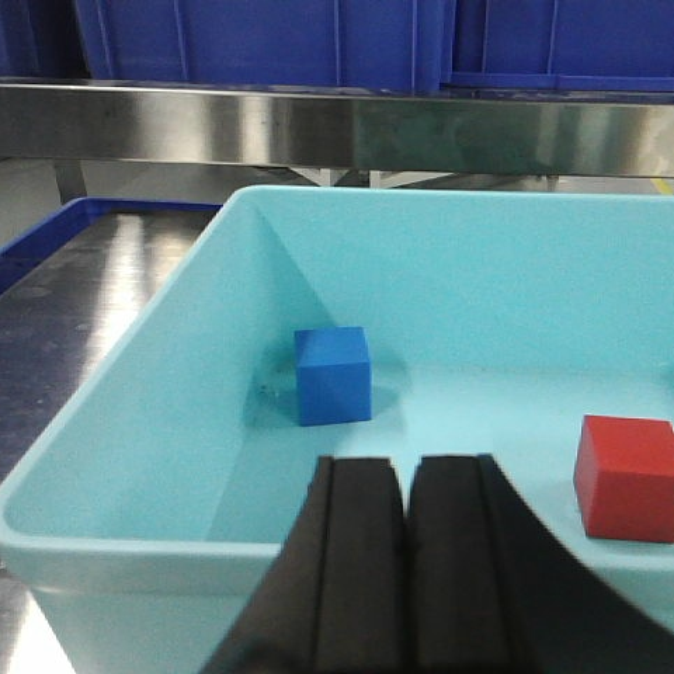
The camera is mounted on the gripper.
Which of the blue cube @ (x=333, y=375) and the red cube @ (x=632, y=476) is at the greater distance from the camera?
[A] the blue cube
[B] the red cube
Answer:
[A] the blue cube
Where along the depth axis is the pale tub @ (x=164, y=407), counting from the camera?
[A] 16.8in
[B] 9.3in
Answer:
[B] 9.3in
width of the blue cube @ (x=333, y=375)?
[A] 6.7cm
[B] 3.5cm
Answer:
[B] 3.5cm
